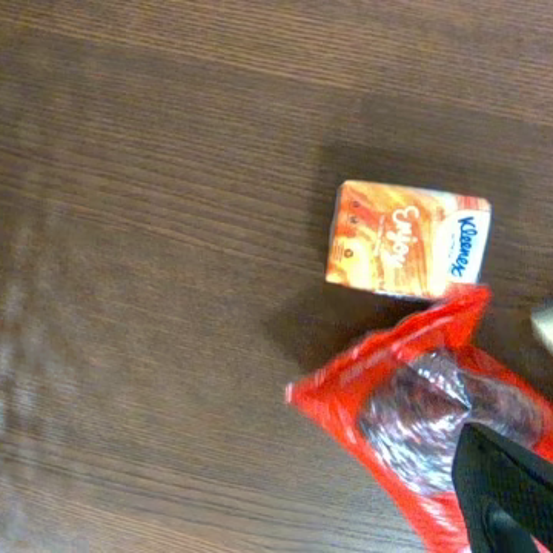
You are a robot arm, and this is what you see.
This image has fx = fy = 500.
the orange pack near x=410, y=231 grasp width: 7.4 centimetres
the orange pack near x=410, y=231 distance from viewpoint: 25.0 centimetres
